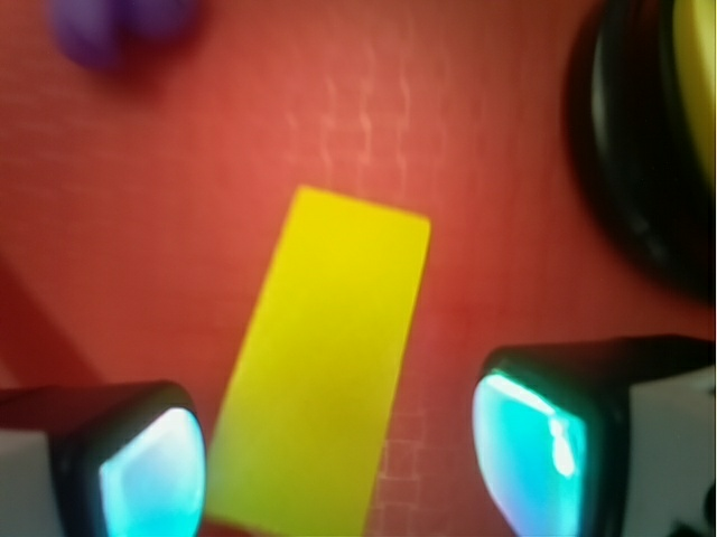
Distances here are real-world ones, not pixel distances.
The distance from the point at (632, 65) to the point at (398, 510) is 11cm.
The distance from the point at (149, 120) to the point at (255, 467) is 9cm.
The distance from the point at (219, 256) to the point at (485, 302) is 7cm.
